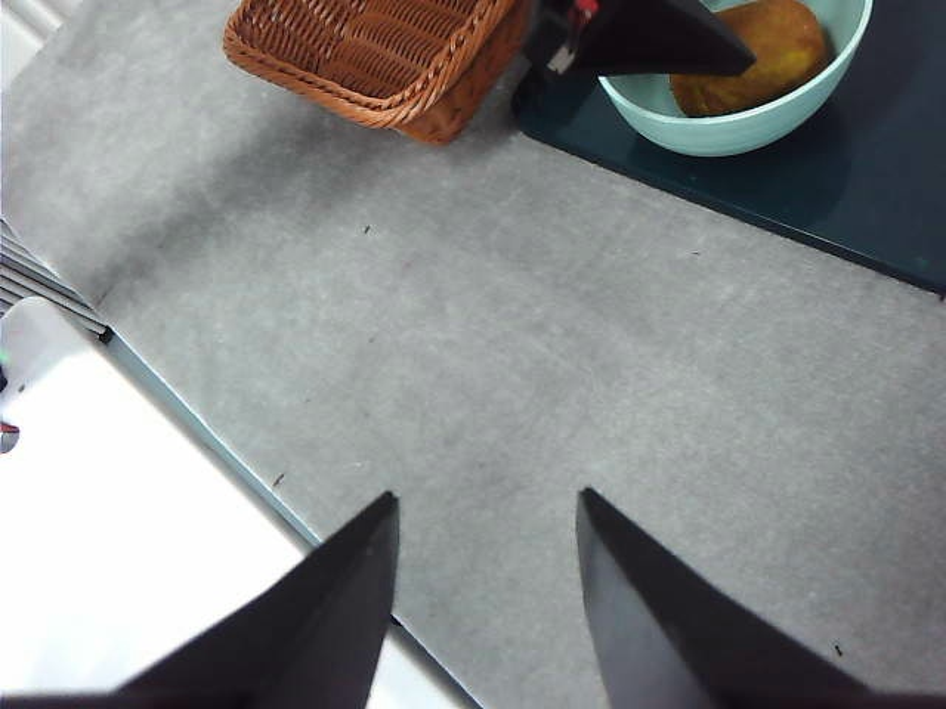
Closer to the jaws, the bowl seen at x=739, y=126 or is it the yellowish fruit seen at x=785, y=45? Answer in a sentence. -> Of the yellowish fruit seen at x=785, y=45 and the bowl seen at x=739, y=126, the fingertips are closer to the bowl.
